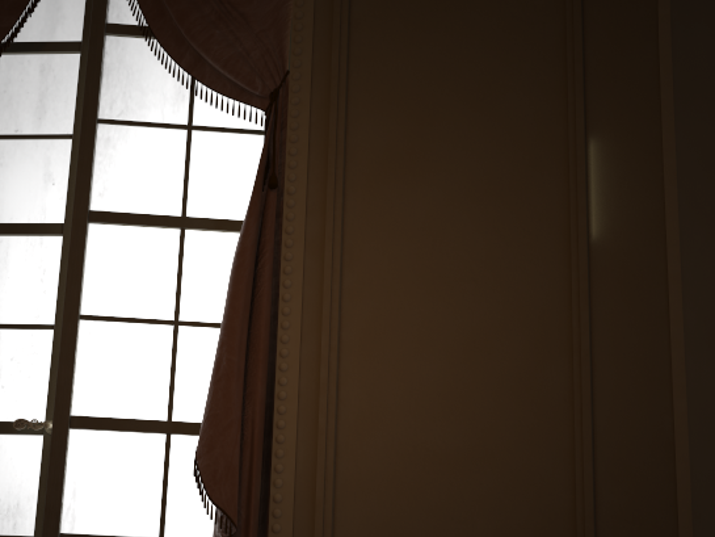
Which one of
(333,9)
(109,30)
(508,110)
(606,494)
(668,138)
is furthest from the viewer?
(109,30)

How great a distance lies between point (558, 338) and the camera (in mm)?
2845

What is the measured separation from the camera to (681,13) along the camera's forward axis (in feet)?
9.91

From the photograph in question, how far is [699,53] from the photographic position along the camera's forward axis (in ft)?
9.98

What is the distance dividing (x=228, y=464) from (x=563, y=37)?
140 centimetres

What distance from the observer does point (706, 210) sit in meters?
2.90

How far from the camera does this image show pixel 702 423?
2.69m

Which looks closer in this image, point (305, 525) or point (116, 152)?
point (305, 525)

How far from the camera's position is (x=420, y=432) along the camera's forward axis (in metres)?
2.91

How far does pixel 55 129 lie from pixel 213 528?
4.48ft

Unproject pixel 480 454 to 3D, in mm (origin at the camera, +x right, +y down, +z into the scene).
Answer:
(300, 455, 2833)

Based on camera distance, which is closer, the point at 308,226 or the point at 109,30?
the point at 308,226

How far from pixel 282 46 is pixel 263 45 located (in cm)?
6

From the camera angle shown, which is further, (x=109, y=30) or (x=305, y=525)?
(x=109, y=30)

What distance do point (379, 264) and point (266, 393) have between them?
47 cm

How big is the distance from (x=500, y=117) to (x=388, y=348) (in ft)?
2.20

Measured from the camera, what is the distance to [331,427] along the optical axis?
117 inches

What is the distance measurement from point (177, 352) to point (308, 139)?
71 cm

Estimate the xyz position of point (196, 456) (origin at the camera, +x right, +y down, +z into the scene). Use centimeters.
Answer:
(-42, 49, 299)

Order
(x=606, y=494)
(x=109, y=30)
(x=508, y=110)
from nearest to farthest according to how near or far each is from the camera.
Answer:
(x=606, y=494), (x=508, y=110), (x=109, y=30)

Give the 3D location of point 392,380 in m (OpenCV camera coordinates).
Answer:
(0.09, 0.29, 2.98)

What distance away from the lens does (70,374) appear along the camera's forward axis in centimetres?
325

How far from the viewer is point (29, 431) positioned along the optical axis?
3319 millimetres
